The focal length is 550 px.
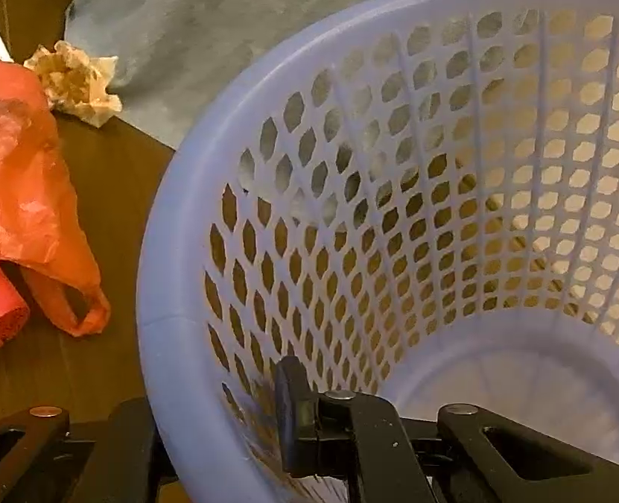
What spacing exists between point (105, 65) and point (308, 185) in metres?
0.269

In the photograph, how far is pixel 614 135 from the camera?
210mm

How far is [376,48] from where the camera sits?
0.601ft

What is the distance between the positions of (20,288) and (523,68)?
238 mm

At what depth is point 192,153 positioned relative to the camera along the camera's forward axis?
0.138m

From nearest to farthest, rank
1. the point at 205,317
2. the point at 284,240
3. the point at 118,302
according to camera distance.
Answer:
the point at 205,317 < the point at 284,240 < the point at 118,302

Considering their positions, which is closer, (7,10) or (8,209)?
(8,209)

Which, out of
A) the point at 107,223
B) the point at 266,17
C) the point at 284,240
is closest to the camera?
the point at 284,240

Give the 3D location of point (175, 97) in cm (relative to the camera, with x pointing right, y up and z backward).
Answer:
(-10.5, 12.2, -42.5)

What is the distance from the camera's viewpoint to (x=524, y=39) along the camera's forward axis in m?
0.194

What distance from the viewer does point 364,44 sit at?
0.589 ft

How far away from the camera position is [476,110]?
8.40 inches

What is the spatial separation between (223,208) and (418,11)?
0.102m

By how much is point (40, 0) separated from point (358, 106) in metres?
0.459

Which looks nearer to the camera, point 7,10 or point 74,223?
point 74,223

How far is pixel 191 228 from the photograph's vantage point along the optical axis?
0.124 meters

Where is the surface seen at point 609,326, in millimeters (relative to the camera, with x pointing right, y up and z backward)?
(150, -38, -248)

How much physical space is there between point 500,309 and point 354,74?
0.149 metres

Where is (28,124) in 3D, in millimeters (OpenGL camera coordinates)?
(-120, 55, -215)

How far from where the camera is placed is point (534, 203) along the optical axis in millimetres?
237

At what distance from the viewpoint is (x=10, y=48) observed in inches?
14.93

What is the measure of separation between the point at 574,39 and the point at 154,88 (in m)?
0.321

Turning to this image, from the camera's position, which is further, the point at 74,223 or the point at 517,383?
the point at 517,383
